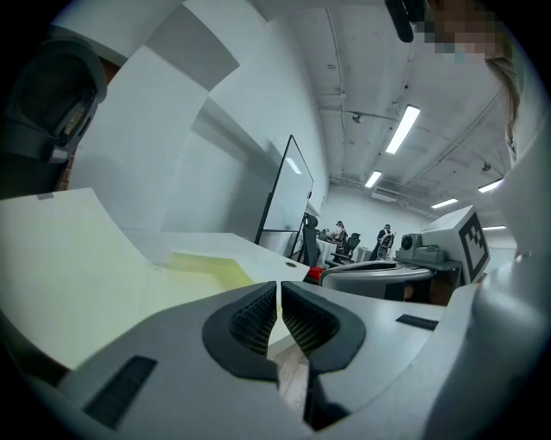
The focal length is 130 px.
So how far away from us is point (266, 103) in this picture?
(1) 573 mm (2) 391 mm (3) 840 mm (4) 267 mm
(3)
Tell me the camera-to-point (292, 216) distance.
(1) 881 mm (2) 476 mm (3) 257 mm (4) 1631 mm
(4)
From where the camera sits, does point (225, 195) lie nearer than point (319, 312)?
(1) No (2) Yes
(1)
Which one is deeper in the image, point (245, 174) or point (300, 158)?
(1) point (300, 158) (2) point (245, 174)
(1)
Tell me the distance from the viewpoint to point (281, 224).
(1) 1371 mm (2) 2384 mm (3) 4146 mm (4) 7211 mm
(1)
